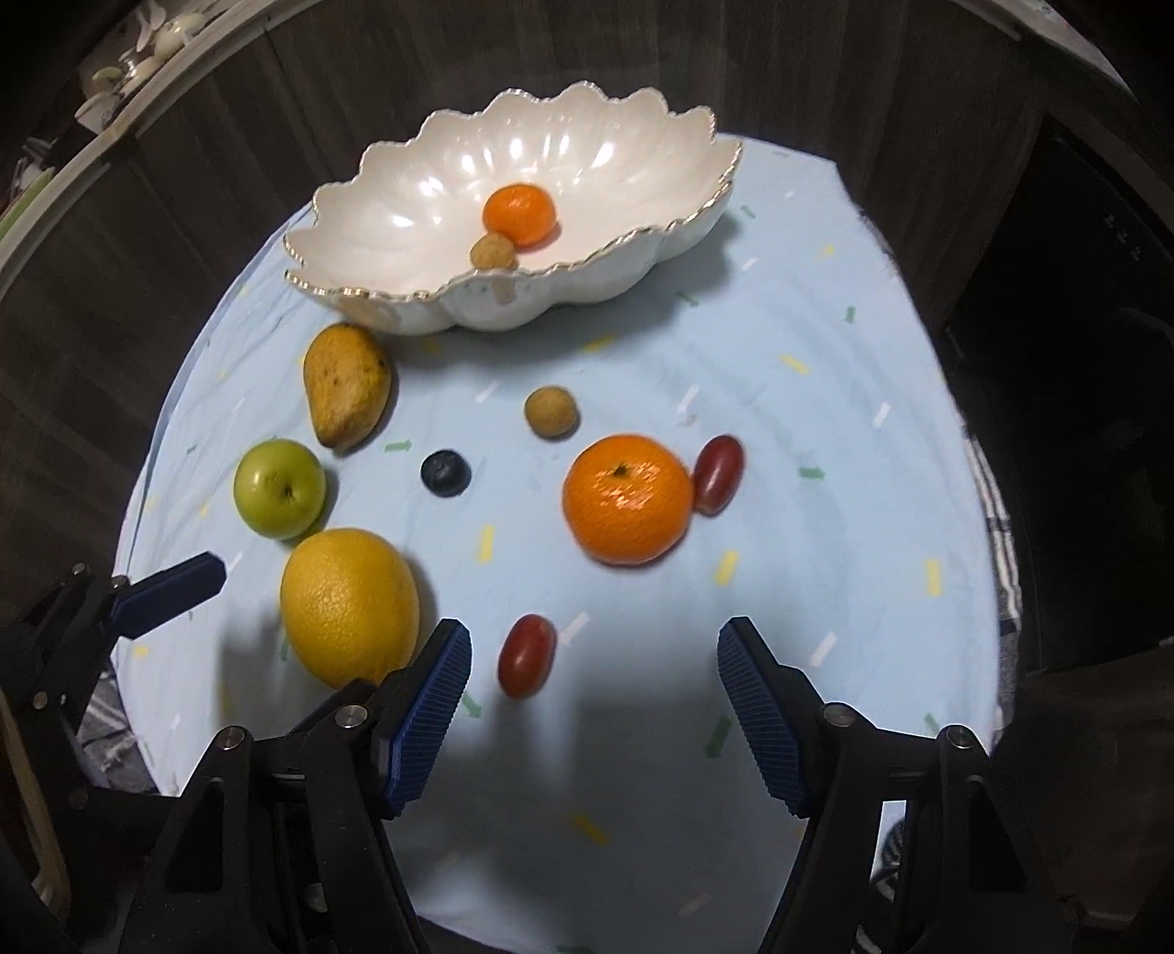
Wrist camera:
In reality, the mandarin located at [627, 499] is 4 cm wide.
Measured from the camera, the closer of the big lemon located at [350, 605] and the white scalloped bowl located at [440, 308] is the big lemon.
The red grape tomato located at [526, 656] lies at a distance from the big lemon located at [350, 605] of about 6 cm.
